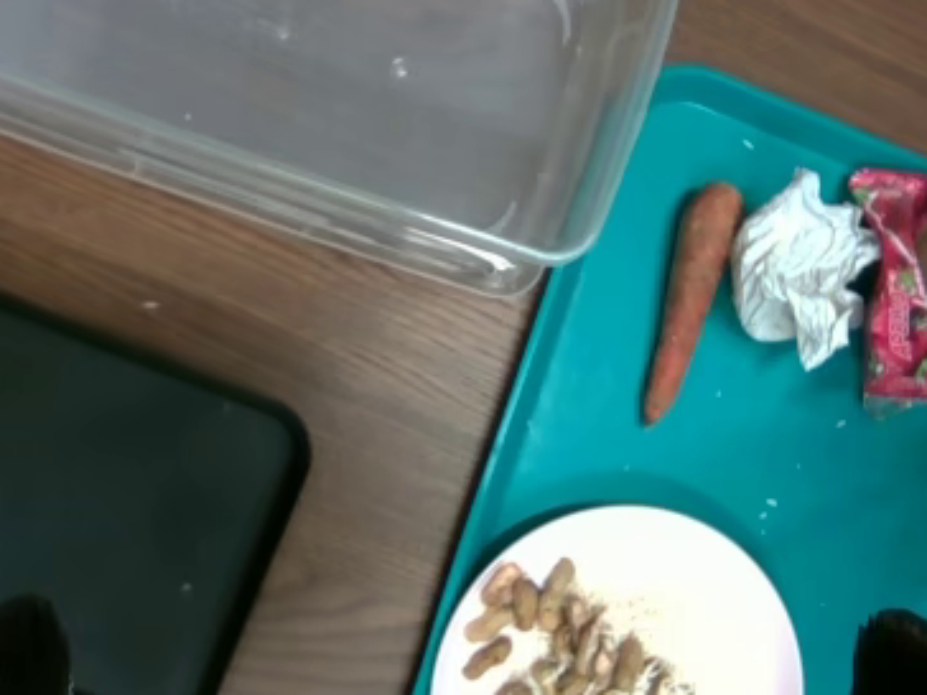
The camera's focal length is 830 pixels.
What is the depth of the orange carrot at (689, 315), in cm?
41.7
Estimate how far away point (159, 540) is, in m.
0.39
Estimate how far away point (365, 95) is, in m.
0.41
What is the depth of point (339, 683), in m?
0.40
